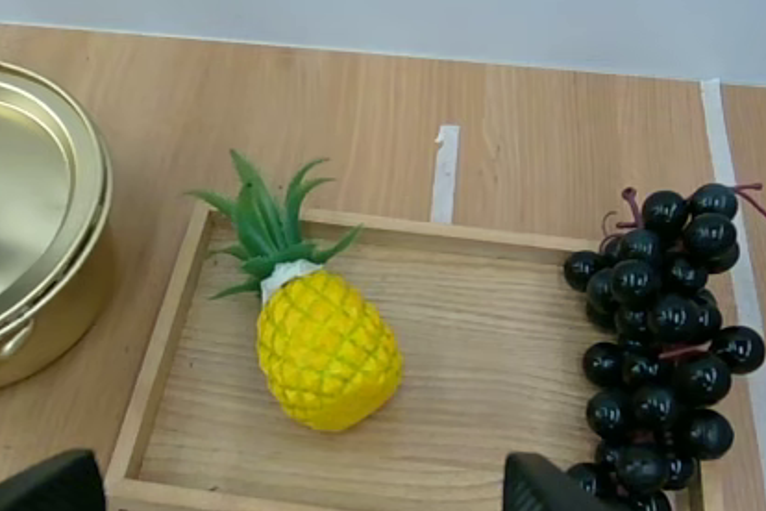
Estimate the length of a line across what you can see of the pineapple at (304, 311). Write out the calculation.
Actual size: about 12.2 cm
Edges: (260, 175), (342, 429)
Apparent size = sqrt((342 - 260)^2 + (429 - 175)^2) = 267 px
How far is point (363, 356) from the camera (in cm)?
29.3
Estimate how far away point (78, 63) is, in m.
0.470
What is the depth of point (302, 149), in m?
0.431
